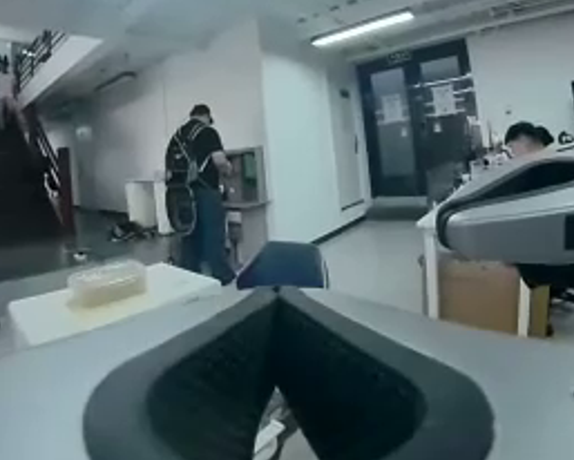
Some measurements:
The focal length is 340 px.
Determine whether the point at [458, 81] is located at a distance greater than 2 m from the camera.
yes
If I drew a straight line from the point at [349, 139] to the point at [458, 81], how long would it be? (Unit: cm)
~192.4 cm
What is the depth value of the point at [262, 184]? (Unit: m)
It's roughly 3.695 m from the lens.
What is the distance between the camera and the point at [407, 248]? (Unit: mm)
I'd estimate 3751 mm.
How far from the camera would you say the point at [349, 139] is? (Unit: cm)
Estimated at 512.6 cm.
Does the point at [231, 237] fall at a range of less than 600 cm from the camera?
yes
